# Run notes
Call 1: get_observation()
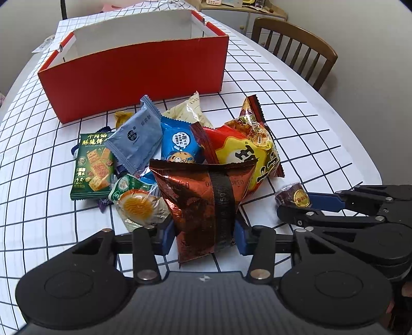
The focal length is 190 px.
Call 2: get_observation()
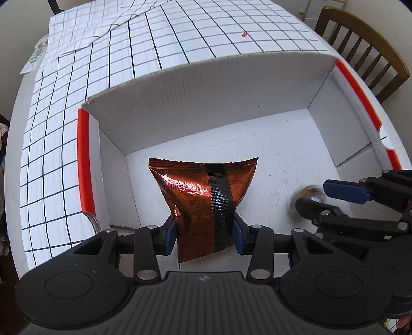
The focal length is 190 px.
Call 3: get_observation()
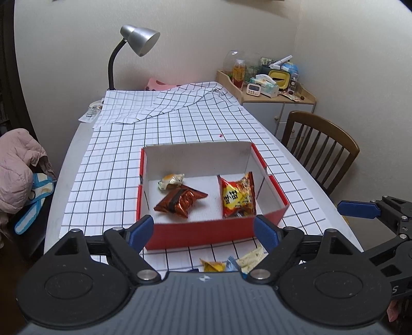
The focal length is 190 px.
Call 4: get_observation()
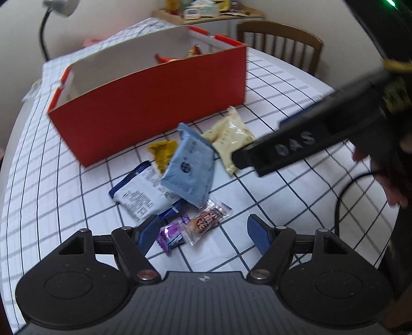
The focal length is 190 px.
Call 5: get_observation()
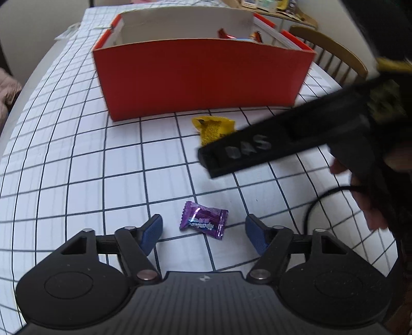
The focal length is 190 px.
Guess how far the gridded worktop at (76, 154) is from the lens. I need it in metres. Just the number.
0.203
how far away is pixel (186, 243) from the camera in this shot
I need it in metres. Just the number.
0.165
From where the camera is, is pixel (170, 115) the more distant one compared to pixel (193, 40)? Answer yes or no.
Yes.
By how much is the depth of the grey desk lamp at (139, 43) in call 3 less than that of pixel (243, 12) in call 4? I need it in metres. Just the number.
0.248
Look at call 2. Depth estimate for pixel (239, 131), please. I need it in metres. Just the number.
0.242
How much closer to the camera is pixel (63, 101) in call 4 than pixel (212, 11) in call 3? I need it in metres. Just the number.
0.612
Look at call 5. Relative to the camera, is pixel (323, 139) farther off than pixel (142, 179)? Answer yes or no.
No.
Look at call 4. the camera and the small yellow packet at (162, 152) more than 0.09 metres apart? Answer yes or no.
Yes.
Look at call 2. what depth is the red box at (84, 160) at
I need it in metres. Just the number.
0.123
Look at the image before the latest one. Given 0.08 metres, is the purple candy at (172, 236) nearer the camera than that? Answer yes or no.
No.
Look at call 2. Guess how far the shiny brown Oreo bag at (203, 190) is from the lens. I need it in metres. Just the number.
0.131
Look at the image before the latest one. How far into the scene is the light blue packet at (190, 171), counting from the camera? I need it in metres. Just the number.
0.194
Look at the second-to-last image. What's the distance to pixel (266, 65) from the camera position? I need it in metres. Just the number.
0.413
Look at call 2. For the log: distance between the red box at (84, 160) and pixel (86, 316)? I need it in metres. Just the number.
0.116
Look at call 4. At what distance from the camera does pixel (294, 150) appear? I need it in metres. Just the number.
0.091
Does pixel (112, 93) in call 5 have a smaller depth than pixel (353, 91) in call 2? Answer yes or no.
No.
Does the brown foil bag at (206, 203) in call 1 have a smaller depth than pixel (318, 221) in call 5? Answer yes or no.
Yes.
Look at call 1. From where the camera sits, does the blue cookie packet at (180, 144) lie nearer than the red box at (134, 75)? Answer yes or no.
Yes.
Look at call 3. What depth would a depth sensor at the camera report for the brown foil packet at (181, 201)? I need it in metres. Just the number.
0.401
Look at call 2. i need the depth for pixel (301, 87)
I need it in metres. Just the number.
0.202
